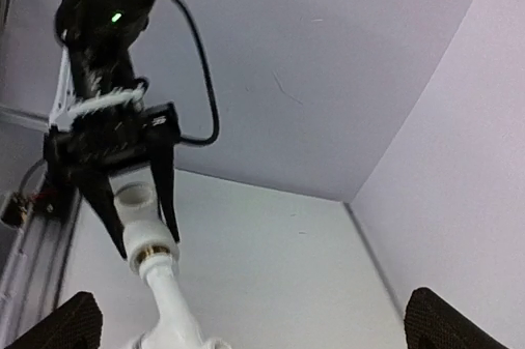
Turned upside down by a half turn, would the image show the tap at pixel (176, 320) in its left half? no
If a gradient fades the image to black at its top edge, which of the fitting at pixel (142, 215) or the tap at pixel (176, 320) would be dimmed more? the fitting
